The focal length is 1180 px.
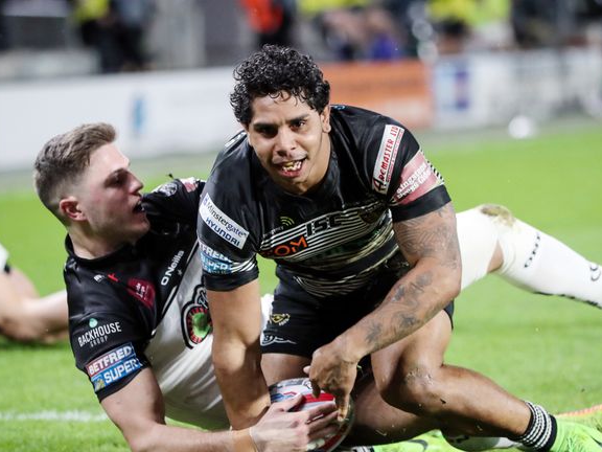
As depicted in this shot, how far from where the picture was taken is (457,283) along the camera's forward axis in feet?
13.8

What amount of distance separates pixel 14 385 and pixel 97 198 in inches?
84.6

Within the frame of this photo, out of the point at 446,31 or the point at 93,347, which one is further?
the point at 446,31

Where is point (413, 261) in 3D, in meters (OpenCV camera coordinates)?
(0.40, 0.13, 4.22)

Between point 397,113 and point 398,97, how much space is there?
0.35 meters

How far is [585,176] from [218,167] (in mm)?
11073

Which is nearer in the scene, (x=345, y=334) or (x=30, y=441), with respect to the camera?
(x=345, y=334)

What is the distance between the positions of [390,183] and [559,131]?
17.2 meters

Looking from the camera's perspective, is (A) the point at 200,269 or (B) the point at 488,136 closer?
(A) the point at 200,269

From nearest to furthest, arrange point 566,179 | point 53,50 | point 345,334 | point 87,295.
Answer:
point 345,334 < point 87,295 < point 566,179 < point 53,50

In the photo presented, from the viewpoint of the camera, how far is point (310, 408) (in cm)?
439

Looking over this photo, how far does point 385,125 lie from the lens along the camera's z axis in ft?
14.0

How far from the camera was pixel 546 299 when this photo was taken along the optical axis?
8.45 m

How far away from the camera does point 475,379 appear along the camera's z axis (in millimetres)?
4422

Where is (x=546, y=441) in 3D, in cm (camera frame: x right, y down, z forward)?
(94, 83, 451)

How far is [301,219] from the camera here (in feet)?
14.4

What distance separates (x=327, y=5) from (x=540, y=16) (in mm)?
4816

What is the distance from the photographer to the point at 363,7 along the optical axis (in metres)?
23.2

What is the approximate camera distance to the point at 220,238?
4.22m

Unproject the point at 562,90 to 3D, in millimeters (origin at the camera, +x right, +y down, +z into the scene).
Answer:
(5225, -2703, 23400)

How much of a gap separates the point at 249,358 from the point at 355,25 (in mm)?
17999

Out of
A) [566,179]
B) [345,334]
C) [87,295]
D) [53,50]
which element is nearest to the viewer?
[345,334]

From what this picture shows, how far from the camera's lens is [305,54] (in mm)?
4205
